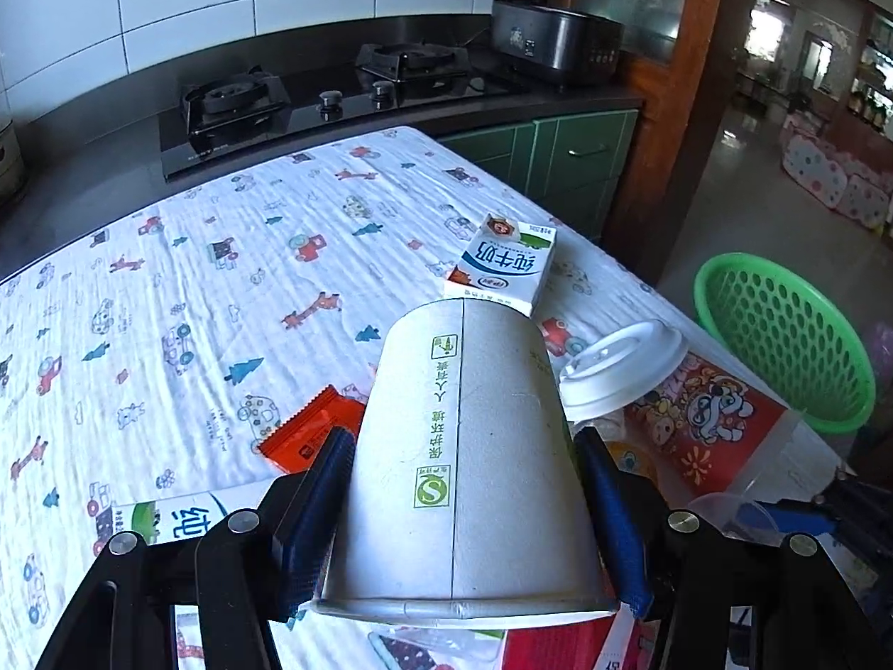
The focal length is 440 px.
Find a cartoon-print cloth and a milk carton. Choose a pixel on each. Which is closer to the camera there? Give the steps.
Cartoon-print cloth: pixel (127, 369), depth ≈ 27.3 cm
Milk carton: pixel (502, 267), depth ≈ 32.9 cm
Depths: 27.3 < 32.9
Closer to the camera: cartoon-print cloth
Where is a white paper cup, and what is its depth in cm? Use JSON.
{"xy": [466, 523], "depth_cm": 7.4}
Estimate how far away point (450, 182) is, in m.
0.492
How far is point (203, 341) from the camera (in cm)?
30.0
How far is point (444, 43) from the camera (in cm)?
110.1
